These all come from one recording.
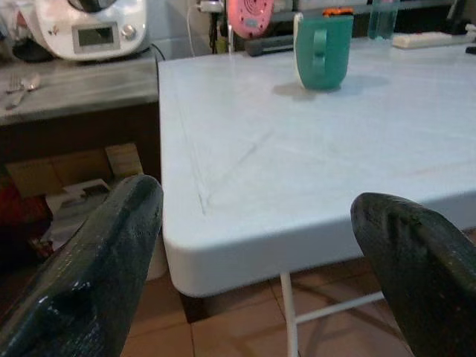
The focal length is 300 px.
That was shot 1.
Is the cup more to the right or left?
right
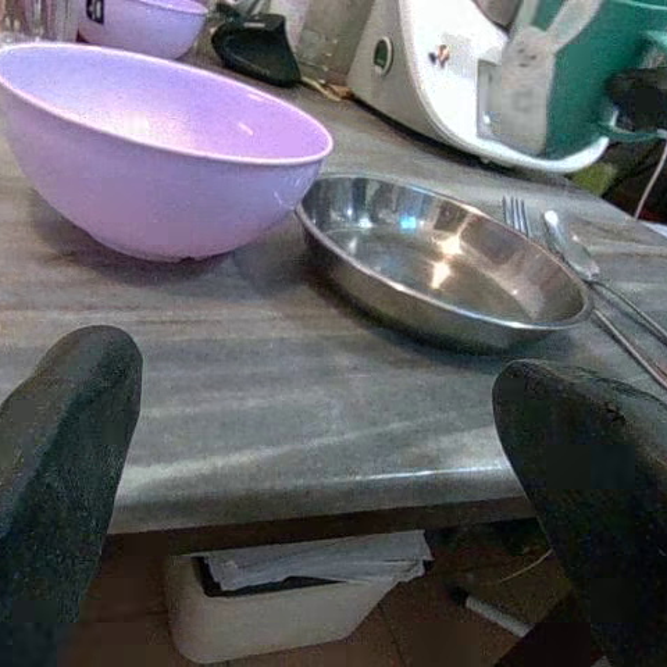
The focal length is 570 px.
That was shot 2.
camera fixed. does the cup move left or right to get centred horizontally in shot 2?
right
